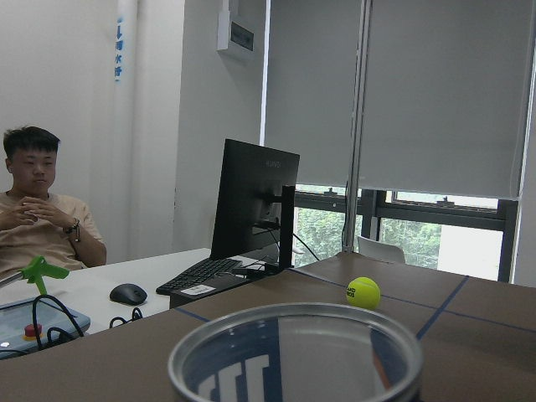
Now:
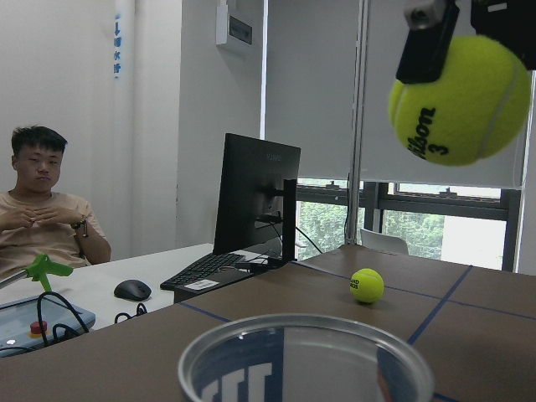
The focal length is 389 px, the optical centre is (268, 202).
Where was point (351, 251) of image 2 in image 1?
[348, 259]
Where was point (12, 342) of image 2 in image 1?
[6, 344]
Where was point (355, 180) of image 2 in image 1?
[353, 187]
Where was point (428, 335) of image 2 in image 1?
[424, 345]
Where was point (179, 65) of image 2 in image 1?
[180, 70]
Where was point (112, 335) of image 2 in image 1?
[107, 339]
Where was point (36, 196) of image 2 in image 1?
[32, 198]
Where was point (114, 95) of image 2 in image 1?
[114, 98]
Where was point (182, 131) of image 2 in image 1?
[181, 136]
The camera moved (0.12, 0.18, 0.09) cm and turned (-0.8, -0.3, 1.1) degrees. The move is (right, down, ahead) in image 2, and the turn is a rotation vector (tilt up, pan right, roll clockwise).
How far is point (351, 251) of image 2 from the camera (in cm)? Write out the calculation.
Same point in image 1: (348, 259)
Lens distortion: small
Without the rotation = (348, 259) rotated by (0.8, 0.3, -1.1) degrees = (351, 252)
Disparity in y = 252 − 251 = 1 px, too small to triangulate
Depth ≈ 124.6 cm
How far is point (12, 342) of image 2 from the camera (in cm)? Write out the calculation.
Same point in image 1: (6, 344)
Lens distortion: small
Without the rotation = (6, 344) rotated by (0.8, 0.3, -1.1) degrees = (13, 342)
Disparity in x = 13 − 12 = 1 px, too small to triangulate
Depth ≈ 70.5 cm
